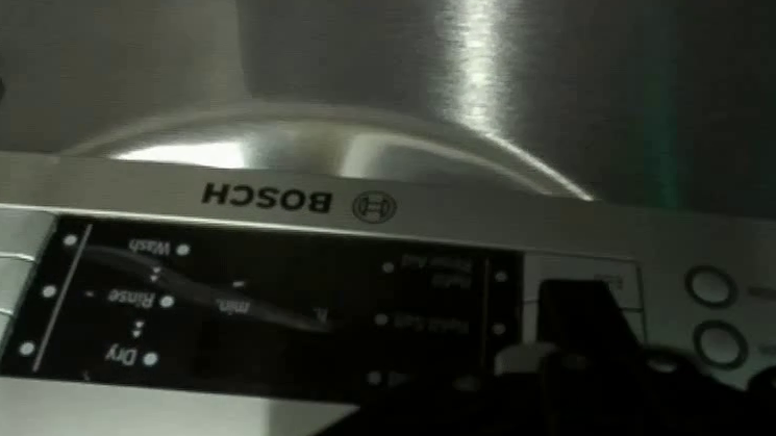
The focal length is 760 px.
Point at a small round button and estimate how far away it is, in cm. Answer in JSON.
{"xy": [721, 343], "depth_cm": 18.5}
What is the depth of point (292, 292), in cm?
18.6
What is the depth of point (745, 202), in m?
0.238
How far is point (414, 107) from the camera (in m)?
0.261
